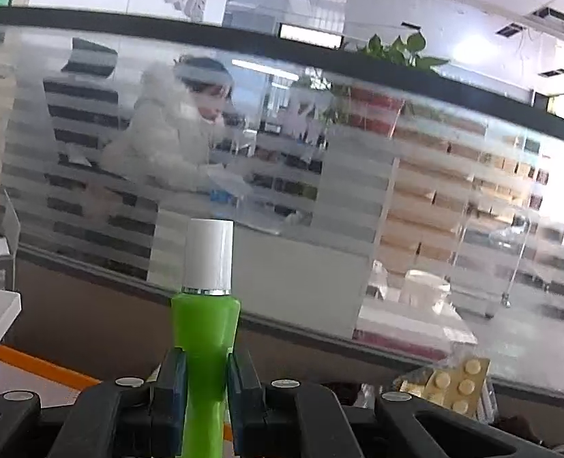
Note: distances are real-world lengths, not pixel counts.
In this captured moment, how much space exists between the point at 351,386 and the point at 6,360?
25.4 centimetres

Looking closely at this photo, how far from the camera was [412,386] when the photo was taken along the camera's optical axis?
0.375m

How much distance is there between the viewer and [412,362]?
1.275 ft

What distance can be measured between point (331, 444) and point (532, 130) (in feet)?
1.143

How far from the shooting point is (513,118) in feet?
1.147

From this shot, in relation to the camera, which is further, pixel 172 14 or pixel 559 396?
pixel 172 14

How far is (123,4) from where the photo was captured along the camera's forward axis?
2665mm

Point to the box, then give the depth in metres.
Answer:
(44, 377), 0.304 metres

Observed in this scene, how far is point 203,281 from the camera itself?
5.99 inches

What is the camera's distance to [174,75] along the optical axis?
0.373m

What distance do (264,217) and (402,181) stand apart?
0.352 feet

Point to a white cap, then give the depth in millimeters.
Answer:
(207,256), 153 millimeters

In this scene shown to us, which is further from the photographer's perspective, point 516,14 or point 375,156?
point 516,14

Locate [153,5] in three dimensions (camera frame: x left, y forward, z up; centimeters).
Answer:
(81.5, 308.9, 149.8)

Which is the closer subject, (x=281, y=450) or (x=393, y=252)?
(x=281, y=450)

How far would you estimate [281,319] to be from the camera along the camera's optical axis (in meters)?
0.401

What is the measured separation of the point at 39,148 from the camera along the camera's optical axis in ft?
1.305

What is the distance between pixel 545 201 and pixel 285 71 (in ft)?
0.732

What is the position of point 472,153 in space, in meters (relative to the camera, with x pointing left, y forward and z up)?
(-0.144, 0.359, 0.056)
